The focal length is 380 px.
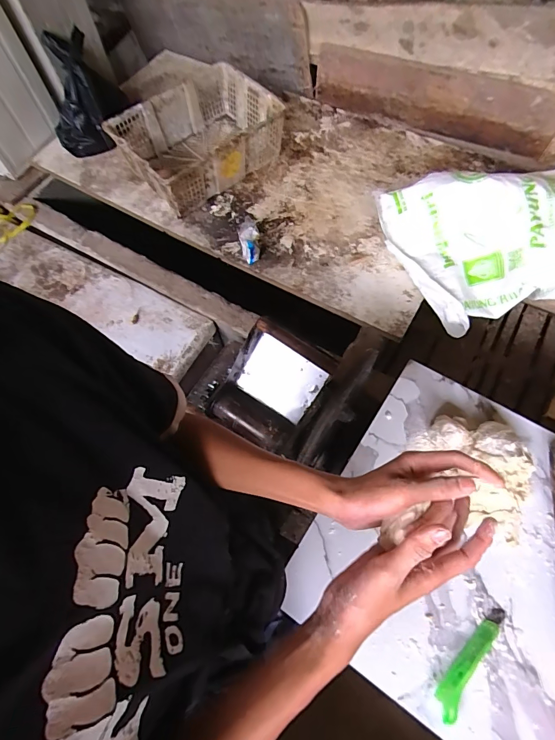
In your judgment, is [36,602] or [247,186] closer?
[36,602]

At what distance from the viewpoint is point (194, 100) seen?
1.213 m

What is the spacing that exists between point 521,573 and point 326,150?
1264mm

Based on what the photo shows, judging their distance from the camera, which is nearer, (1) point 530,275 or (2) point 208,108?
(1) point 530,275

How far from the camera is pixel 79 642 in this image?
237 millimetres

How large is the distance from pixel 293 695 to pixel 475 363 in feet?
3.410

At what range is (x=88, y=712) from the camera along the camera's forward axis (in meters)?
0.231

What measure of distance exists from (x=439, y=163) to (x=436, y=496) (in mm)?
1244

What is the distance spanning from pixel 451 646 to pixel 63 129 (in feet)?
5.302

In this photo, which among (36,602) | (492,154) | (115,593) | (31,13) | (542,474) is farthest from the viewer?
(492,154)

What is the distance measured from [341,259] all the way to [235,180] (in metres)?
0.425

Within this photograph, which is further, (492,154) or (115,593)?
(492,154)

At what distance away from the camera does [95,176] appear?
123.8 centimetres

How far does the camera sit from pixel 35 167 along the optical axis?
1255mm

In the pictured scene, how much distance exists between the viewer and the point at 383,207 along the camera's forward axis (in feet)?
3.427

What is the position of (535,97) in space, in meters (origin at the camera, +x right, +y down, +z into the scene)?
(0.765, -0.806, 1.139)

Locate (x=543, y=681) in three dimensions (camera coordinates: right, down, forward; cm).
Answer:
(37.0, 43.3, 53.5)

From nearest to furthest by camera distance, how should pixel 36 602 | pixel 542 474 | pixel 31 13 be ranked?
1. pixel 36 602
2. pixel 542 474
3. pixel 31 13

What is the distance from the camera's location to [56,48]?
44.06 inches

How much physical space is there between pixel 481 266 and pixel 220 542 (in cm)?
92.1

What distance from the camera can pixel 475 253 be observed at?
97.1 centimetres

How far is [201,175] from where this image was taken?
110.1 cm

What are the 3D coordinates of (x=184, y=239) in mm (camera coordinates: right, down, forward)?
(-281, -393, 1157)
